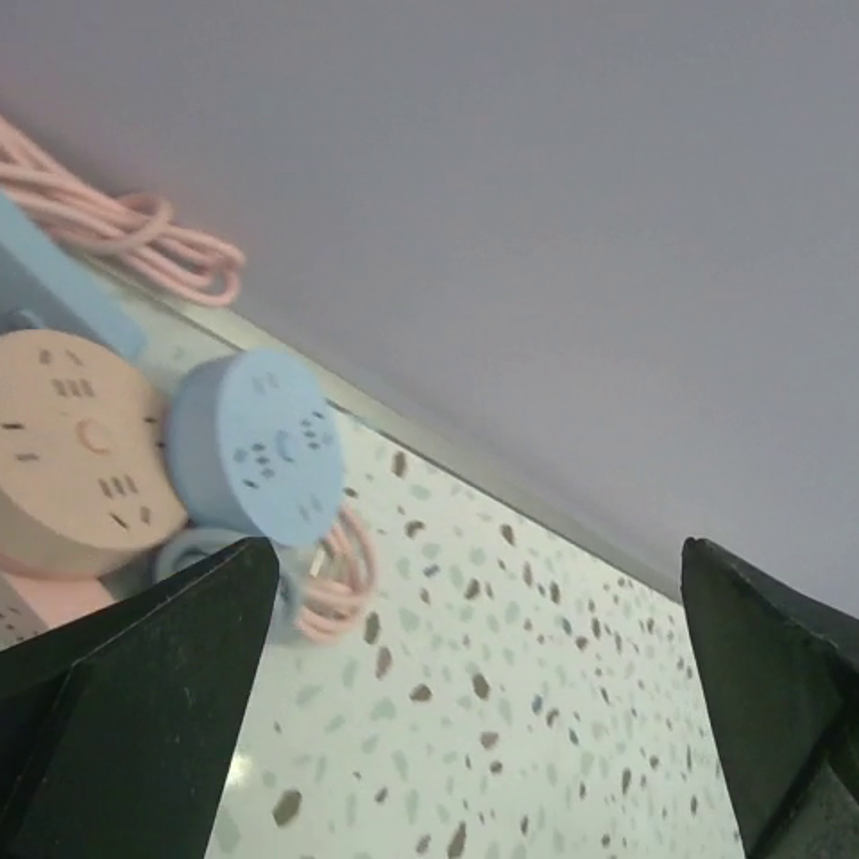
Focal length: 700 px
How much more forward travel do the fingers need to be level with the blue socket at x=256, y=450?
13 centimetres.
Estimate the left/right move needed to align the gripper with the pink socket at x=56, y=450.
Should be 17 centimetres to the left.
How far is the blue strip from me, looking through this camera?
About 29 centimetres from the camera.
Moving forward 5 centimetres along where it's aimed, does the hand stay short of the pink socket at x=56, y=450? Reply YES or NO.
YES
